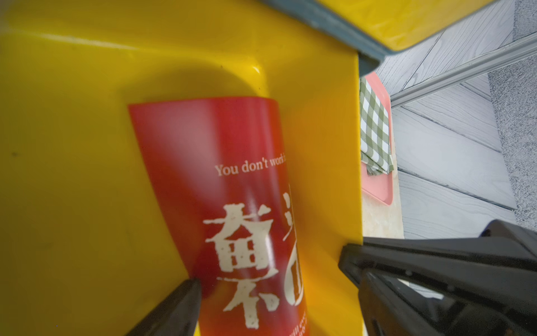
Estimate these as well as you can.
Horizontal alignment with the pink tray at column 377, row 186 requires moving which way, left or right? Answer in a sentence.

The pink tray lies to the gripper's right.

Distance from the jaw tips to the pink tray along the approach axis, in m? Answer in a sentence.

The along-axis distance from the fingertips to the pink tray works out to 0.306 meters.

Would the green-white checked cloth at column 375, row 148 remain out ahead of the end effector after it moves 0.1 meters forward? Answer yes or no.

yes

how far is the green-white checked cloth off the gripper centerline, left or right, in m? Answer in a sentence.

The lateral shift required before the jaws line up with the green-white checked cloth is 0.216 meters right.

